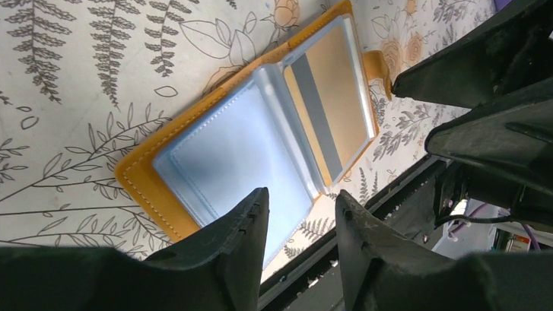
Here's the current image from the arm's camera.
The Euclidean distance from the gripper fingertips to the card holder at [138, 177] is 67 mm.
